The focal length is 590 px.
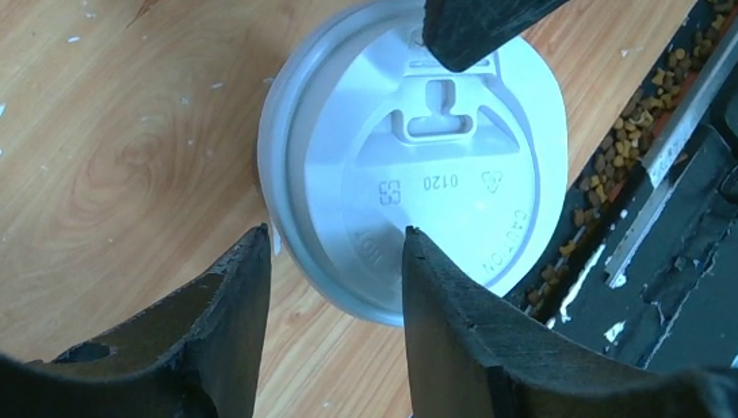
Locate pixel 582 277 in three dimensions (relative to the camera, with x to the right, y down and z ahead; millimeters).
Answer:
(109, 35, 306)

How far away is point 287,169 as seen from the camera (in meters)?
0.142

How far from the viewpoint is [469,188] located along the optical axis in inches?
6.13

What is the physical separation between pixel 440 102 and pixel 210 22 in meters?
0.120

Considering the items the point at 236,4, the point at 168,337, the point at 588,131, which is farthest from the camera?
the point at 588,131

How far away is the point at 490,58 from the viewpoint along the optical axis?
150mm

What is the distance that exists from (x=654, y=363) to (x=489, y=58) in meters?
0.244

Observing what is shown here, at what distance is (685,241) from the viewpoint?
33.2cm

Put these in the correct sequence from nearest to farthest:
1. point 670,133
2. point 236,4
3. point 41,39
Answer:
point 41,39 < point 236,4 < point 670,133

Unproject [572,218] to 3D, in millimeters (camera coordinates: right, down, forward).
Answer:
(109, 5, 322)

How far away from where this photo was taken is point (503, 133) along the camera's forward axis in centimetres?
15.7

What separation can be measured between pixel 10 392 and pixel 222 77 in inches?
8.14

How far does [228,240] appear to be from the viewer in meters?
0.235

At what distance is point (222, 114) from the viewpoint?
23.0 cm

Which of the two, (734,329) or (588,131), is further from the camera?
(734,329)

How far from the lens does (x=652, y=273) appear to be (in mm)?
323

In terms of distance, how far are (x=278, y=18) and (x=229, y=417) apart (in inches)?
7.21

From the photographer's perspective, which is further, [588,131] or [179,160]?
[588,131]

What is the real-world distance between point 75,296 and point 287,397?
95mm

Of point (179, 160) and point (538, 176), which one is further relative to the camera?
point (179, 160)

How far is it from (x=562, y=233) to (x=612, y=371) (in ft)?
0.860

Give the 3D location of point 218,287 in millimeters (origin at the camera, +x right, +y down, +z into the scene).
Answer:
(-26, 14, 102)

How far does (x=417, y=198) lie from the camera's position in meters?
0.151
